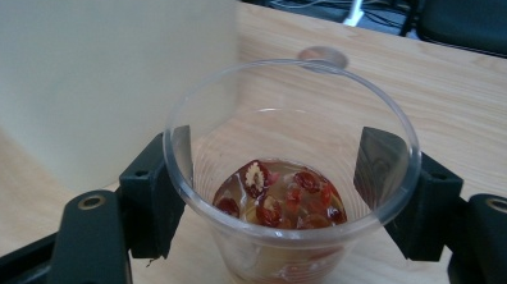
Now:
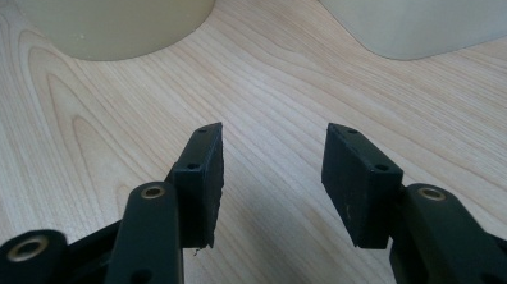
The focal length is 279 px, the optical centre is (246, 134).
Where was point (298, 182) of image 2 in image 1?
out of view
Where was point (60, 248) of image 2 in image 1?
on the gripper
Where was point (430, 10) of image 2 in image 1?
[68, 157]
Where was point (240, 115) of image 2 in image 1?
out of view
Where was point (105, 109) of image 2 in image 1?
out of view
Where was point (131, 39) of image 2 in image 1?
out of view
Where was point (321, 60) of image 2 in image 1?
[3, 210]
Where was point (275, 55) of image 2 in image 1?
out of view
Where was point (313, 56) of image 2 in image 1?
out of view
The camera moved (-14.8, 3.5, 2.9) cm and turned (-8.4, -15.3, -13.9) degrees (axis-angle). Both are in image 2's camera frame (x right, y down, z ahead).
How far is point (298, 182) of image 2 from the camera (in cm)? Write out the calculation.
Same point in image 1: out of view, so can't triangulate
Estimated depth ≈ 12.8 cm
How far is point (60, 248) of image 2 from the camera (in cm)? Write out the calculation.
Same point in image 1: it moves with the camera, so can't triangulate
Estimated depth ≈ 5.4 cm
